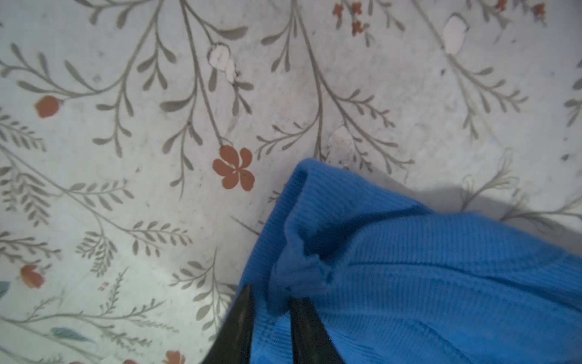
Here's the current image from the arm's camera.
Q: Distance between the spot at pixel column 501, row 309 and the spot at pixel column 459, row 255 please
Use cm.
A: around 2.8 centimeters
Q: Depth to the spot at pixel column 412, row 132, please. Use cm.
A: around 8.0 centimeters
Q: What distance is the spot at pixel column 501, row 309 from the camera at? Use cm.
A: around 8.1 centimeters
